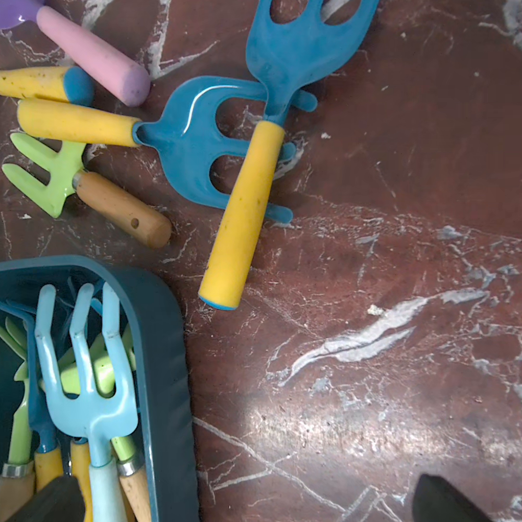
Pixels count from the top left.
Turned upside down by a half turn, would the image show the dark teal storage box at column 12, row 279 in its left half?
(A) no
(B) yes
(A) no
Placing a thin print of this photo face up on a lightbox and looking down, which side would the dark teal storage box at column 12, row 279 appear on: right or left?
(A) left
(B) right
(A) left
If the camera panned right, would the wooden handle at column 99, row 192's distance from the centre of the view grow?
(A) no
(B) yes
(B) yes
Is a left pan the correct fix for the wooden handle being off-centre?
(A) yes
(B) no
(A) yes
